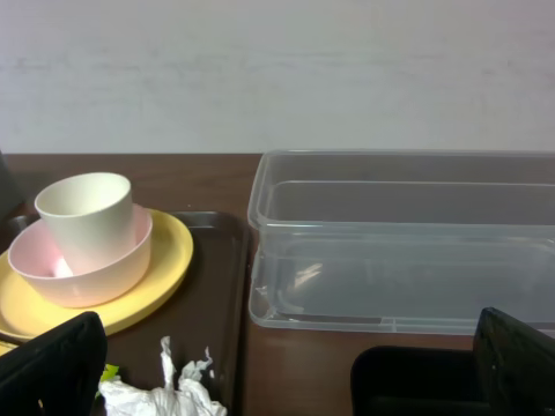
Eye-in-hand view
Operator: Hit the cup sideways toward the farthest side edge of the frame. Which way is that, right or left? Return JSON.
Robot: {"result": "right"}
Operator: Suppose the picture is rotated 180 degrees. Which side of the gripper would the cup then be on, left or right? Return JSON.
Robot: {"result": "right"}
